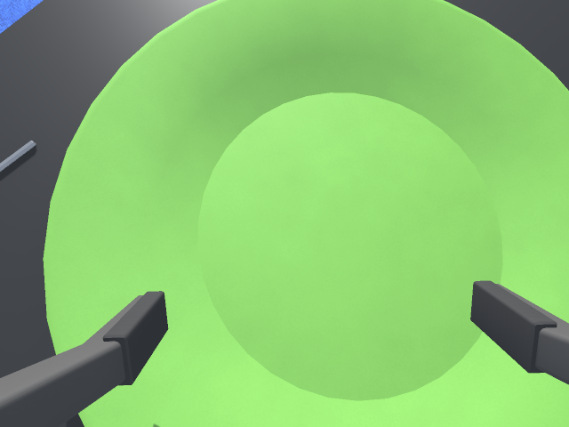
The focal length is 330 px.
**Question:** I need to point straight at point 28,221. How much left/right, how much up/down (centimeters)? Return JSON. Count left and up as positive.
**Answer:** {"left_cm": 13.1, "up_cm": 2.1}

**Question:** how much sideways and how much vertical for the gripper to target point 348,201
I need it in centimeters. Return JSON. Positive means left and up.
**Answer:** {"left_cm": -2.1, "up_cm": 2.8}

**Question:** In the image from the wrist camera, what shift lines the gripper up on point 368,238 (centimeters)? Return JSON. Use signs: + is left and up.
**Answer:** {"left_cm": -3.0, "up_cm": 1.0}

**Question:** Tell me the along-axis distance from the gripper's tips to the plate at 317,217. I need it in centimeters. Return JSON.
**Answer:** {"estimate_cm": 5.3}

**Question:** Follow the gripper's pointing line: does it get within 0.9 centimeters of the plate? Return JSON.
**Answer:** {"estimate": false}

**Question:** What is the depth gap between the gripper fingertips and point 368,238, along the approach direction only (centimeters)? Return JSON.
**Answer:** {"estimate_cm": 5.0}

